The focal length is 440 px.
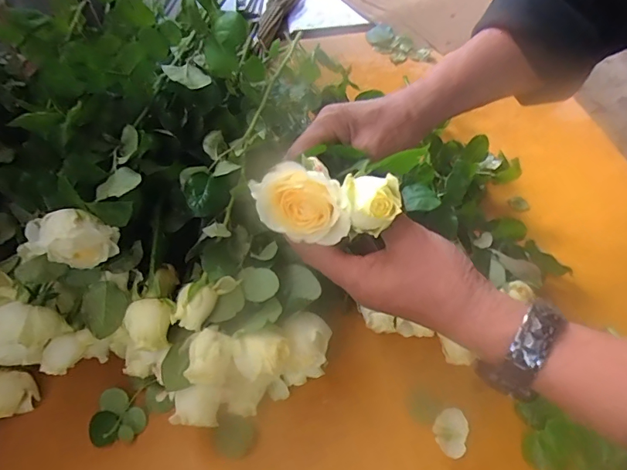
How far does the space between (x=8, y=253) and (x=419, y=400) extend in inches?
16.91

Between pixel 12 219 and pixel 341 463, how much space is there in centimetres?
41.1

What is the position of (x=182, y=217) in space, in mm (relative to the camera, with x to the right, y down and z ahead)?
(-135, -18, 461)

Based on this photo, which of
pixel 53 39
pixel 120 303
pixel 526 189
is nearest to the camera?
pixel 120 303

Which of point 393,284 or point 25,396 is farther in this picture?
point 25,396

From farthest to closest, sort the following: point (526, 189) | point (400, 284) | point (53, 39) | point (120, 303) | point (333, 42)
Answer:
point (333, 42), point (526, 189), point (53, 39), point (120, 303), point (400, 284)

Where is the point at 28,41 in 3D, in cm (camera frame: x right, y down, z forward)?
(-28.5, -19.4, 44.8)

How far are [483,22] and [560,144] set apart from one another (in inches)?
14.64

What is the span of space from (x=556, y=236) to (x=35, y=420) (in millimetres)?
615

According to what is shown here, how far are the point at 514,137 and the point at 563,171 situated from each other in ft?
0.33

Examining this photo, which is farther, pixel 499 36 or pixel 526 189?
pixel 526 189

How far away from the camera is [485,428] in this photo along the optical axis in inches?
16.06

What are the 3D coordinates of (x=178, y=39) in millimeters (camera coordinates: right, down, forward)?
(-155, -224, 513)

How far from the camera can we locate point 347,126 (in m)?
0.37

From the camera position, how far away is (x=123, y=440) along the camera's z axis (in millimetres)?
428

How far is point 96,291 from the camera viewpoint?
1.351 ft

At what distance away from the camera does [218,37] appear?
459 millimetres

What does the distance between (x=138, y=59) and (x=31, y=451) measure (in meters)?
0.39

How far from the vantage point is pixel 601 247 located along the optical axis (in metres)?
0.53

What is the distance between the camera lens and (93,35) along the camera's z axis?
523mm

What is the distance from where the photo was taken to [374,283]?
0.30m

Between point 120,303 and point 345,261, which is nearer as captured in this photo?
point 345,261

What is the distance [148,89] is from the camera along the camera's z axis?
470 millimetres
